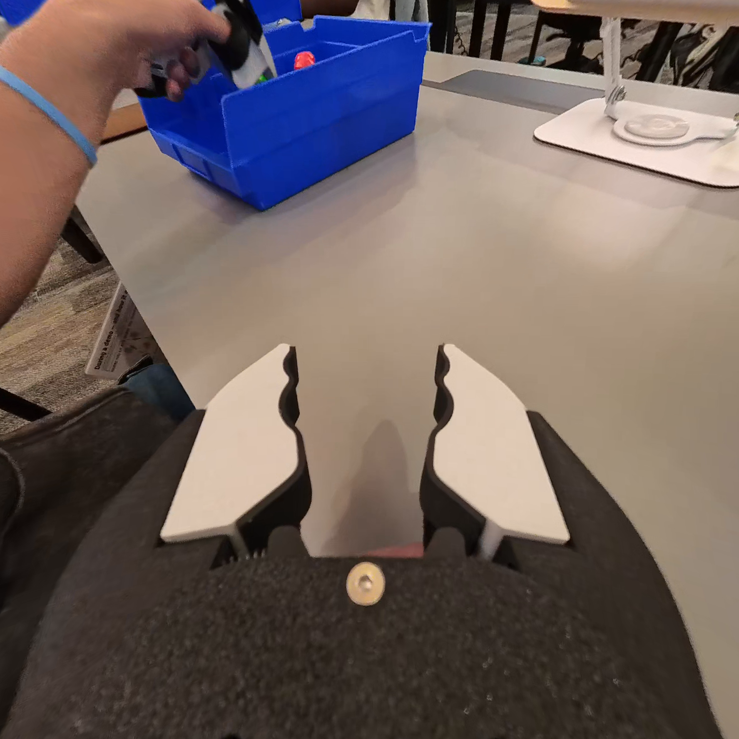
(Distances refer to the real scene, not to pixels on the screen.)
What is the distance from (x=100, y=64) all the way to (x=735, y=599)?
49.0 centimetres

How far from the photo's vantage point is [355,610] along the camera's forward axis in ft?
0.152

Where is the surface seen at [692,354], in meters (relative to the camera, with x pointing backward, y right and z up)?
(-0.199, 0.207, 0.010)

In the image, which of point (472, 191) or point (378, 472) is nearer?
point (378, 472)

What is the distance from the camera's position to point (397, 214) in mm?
323

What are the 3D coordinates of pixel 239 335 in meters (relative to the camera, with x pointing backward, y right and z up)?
(-0.243, -0.102, 0.027)

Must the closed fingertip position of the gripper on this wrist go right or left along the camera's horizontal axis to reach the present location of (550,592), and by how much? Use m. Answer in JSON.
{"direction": "right", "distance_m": 0.031}

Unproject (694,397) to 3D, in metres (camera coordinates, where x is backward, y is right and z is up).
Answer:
(-0.182, 0.191, -0.016)

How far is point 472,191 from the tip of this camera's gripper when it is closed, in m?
0.290

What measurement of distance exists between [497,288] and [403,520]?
18.8 centimetres

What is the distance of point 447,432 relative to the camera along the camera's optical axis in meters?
0.083

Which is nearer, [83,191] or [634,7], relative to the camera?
[634,7]

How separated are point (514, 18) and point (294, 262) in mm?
5280

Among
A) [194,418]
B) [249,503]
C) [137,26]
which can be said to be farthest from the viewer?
[137,26]

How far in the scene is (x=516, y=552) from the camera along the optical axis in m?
0.057

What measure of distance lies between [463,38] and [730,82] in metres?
2.811

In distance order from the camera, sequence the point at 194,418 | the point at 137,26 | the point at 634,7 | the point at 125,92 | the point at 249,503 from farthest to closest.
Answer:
1. the point at 125,92
2. the point at 634,7
3. the point at 137,26
4. the point at 194,418
5. the point at 249,503

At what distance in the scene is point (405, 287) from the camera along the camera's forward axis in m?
0.258

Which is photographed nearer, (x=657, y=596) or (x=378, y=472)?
(x=657, y=596)

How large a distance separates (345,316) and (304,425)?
0.095m

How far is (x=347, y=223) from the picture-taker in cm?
32.1

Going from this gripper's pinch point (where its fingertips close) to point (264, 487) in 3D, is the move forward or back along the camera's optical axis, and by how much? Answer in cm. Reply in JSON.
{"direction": "back", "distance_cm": 7.5}

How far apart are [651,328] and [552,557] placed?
0.233m

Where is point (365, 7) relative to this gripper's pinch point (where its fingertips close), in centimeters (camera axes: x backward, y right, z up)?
(-85.0, -1.3, 114.9)

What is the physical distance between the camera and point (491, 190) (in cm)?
33.4

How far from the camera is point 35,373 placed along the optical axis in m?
1.208

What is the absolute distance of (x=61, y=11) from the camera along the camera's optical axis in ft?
0.697
